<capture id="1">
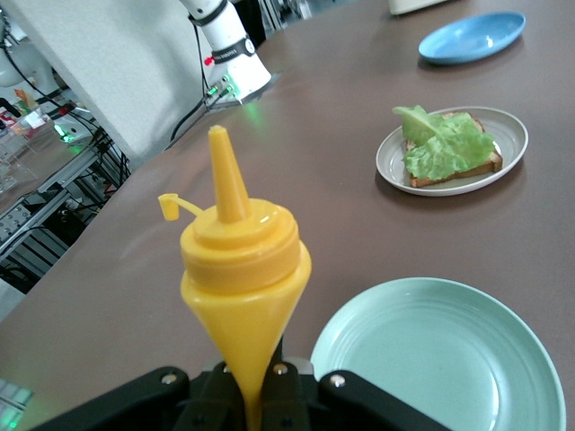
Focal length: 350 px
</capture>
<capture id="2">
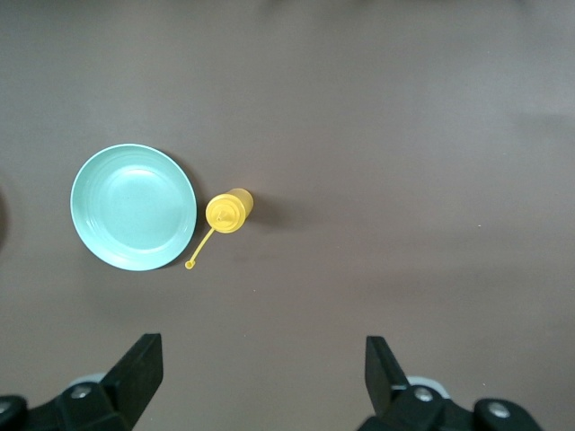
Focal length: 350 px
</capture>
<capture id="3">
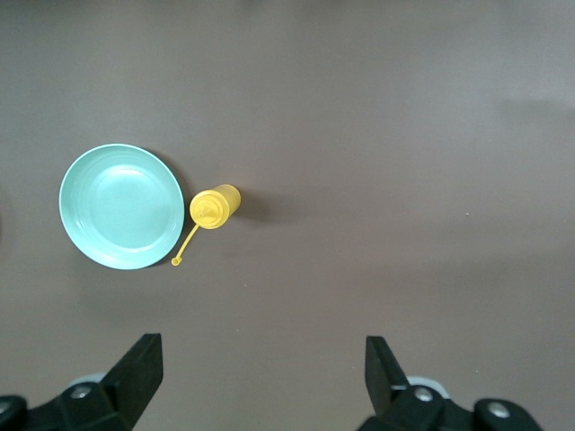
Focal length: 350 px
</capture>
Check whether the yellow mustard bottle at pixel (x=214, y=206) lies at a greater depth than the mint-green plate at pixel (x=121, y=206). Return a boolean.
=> false
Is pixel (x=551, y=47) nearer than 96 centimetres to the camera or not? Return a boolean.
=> true
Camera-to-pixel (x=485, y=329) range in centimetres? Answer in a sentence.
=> The depth of pixel (x=485, y=329) is 59.0 centimetres.
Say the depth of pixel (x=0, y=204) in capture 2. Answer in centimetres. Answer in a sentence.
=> Judging by eye, pixel (x=0, y=204) in capture 2 is 56.8 centimetres from the camera.
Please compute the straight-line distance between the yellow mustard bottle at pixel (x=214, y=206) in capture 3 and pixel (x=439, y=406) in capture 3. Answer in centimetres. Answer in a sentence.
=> The distance from the yellow mustard bottle at pixel (x=214, y=206) in capture 3 to pixel (x=439, y=406) in capture 3 is 34.6 centimetres.
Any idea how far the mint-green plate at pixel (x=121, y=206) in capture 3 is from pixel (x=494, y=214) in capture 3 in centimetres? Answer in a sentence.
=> From the mint-green plate at pixel (x=121, y=206) in capture 3 to pixel (x=494, y=214) in capture 3 it is 60.3 centimetres.
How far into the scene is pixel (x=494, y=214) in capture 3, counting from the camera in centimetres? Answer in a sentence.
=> Relative to the camera, pixel (x=494, y=214) in capture 3 sits at a depth of 55.7 centimetres.
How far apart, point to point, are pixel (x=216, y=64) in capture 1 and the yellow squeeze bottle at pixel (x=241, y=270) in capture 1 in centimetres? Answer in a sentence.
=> The segment joining pixel (x=216, y=64) in capture 1 and the yellow squeeze bottle at pixel (x=241, y=270) in capture 1 has a length of 106.8 centimetres.
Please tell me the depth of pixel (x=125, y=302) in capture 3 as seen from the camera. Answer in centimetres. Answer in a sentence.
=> From where the picture was taken, pixel (x=125, y=302) in capture 3 is about 59.5 centimetres away.
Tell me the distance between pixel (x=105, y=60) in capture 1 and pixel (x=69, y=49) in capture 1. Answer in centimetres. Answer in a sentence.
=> The estimated distance from pixel (x=69, y=49) in capture 1 to pixel (x=105, y=60) in capture 1 is 11.1 centimetres.
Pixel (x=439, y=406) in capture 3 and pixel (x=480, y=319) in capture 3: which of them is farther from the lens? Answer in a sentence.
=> Measured from the camera, the farther of pixel (x=439, y=406) in capture 3 and pixel (x=480, y=319) in capture 3 is pixel (x=480, y=319) in capture 3.
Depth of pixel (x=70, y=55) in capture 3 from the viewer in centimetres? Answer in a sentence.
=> The distance from the camera to pixel (x=70, y=55) in capture 3 comes out to 52.9 centimetres.
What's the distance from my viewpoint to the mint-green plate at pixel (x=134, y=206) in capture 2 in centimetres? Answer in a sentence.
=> The mint-green plate at pixel (x=134, y=206) in capture 2 has a depth from the camera of 55.7 centimetres.
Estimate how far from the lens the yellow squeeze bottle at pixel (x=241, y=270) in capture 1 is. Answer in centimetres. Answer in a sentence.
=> From where the picture was taken, the yellow squeeze bottle at pixel (x=241, y=270) in capture 1 is about 9.8 centimetres away.
